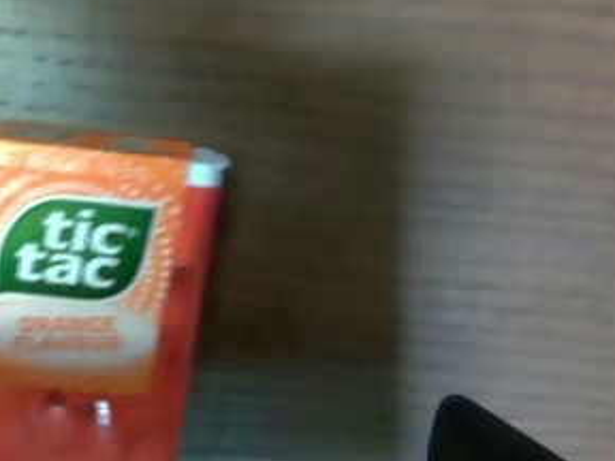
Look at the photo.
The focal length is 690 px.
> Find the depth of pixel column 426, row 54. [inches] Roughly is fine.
4 in.
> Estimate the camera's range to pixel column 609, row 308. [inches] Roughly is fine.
5 in.
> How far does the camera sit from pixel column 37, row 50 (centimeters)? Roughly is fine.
10 cm.
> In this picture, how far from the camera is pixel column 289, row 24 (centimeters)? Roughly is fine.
10 cm.
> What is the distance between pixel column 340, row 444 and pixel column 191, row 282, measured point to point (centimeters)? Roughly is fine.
4 cm.
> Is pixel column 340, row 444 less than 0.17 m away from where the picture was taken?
Yes.
